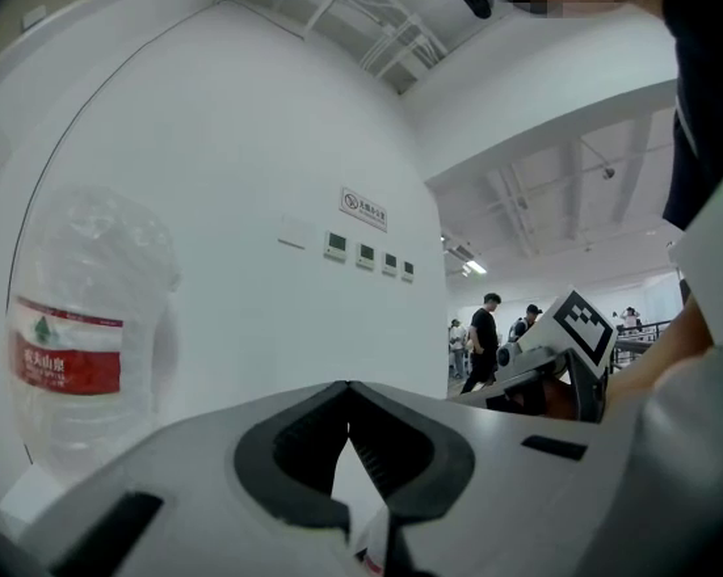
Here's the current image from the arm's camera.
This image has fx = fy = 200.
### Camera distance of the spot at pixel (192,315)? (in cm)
About 33.4 centimeters

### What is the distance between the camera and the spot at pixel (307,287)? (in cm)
About 52.9 centimeters

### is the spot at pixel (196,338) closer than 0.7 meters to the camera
Yes

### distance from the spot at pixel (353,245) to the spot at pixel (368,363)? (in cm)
About 39.9 centimeters

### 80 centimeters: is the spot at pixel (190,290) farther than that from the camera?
No

